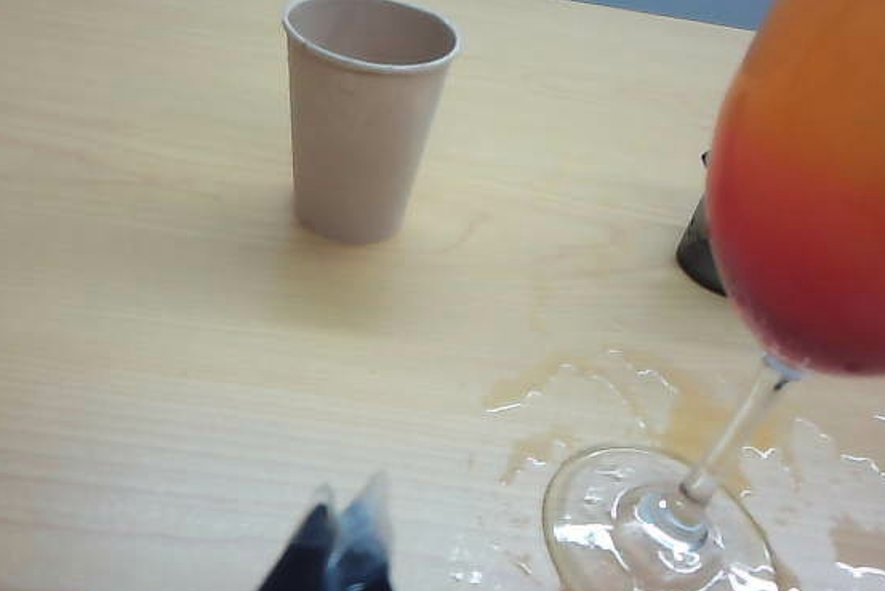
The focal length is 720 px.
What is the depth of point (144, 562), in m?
0.207
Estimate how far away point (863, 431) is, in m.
0.291
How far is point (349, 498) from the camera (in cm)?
23.3
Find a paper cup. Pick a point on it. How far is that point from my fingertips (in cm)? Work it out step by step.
Where the fingertips would meet: at (334, 535), depth: about 9.5 cm
Paper cup: at (362, 88), depth: about 27.9 cm
Forward = object depth - fingertip depth = 27.9 - 9.5 = 18.4 cm
Right of the fingertips: about -0.7 cm
Down from the fingertips: about -9.7 cm
Straight-line distance = sqrt(forward^2 + right^2 + down^2) = sqrt(18.4^2 + (-0.7)^2 + (-9.7)^2) = 20.8 cm
